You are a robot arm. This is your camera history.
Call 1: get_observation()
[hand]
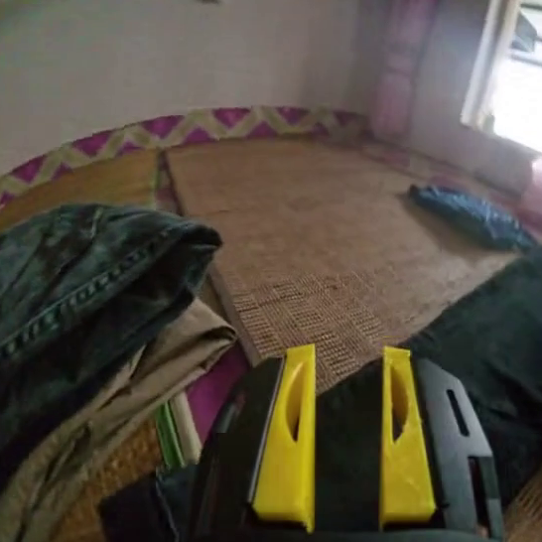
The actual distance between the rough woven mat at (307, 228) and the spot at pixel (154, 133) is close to 180 cm.
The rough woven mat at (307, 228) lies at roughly 70 cm from the camera.
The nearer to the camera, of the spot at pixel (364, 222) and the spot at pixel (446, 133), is the spot at pixel (364, 222).
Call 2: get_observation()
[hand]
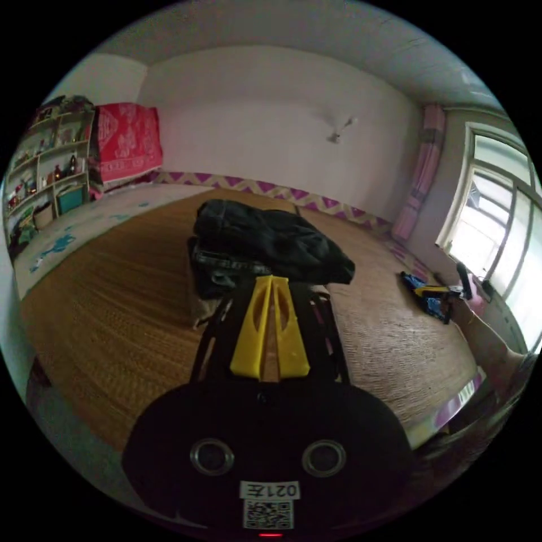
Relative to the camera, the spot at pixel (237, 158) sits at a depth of 197 cm.
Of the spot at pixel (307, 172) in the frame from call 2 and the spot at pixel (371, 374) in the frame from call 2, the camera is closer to the spot at pixel (371, 374) in the frame from call 2.
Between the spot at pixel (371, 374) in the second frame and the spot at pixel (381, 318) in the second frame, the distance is 33 cm.
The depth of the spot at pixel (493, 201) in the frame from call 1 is 114 cm.
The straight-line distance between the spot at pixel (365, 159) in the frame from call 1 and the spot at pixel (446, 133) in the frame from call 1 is 91 cm.
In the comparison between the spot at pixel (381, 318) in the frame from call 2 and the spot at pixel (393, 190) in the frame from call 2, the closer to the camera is the spot at pixel (381, 318) in the frame from call 2.
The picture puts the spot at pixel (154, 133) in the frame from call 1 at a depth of 192 cm.
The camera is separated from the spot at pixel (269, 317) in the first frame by 43 cm.
